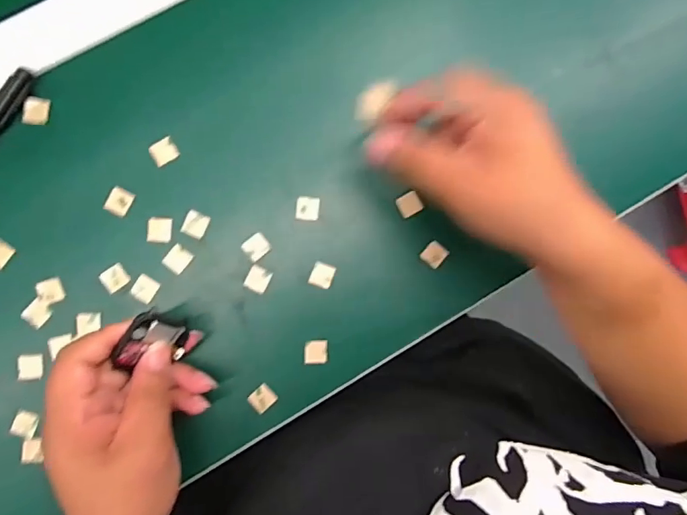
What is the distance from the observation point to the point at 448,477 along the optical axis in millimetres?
286

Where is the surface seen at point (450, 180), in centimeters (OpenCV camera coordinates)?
(6.3, -4.5, 29.4)

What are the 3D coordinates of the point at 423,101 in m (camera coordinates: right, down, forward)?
(0.046, -0.092, 0.293)

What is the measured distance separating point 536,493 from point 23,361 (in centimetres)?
33.0

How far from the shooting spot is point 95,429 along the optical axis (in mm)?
264

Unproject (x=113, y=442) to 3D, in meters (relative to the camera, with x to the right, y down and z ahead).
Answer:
(-0.130, 0.104, 0.265)

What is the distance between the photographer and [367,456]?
0.330 metres

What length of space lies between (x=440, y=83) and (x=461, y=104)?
1.8 cm

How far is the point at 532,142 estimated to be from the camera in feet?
0.917

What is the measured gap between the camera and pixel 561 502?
0.794ft

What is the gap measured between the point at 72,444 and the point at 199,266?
0.446 ft

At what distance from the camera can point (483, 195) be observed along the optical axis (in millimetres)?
293

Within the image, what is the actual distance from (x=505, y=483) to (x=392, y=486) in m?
0.077

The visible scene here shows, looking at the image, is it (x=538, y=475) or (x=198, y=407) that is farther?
(x=198, y=407)

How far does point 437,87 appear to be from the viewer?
0.291 meters

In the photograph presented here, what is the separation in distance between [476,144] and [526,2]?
0.316 meters

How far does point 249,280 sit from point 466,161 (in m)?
0.167

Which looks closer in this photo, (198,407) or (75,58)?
(198,407)

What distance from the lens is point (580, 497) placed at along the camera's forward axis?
244mm

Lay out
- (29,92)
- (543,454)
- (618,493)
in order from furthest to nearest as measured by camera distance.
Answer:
1. (29,92)
2. (543,454)
3. (618,493)

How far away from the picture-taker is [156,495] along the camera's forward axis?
0.271 meters

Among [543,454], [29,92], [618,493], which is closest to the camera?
[618,493]

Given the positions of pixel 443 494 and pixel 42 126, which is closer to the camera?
pixel 443 494
